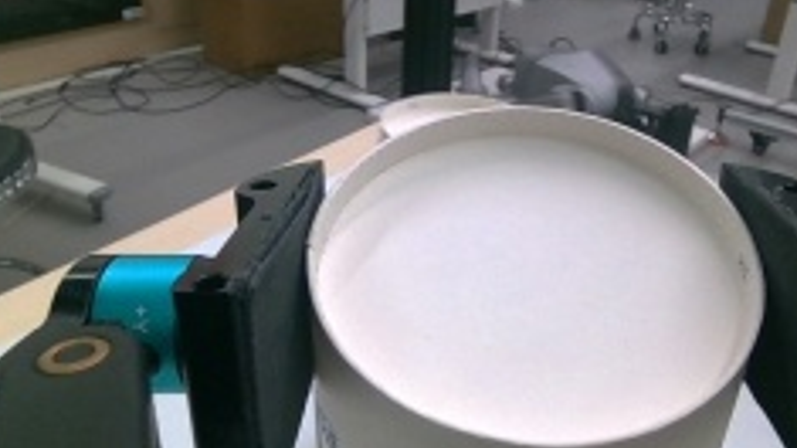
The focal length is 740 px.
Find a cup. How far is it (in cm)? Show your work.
Pixel: (523, 347)
Endpoints: (317, 361), (744, 361)
Size in pixels = 744 - 317 = 427 px
True size ≈ 4.7 cm
Distance = focal length · true size / size in pixels = 740 · 4.7 / 427 = 8.1 cm
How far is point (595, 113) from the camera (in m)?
2.08
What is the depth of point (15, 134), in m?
1.14
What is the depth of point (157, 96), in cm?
240.9
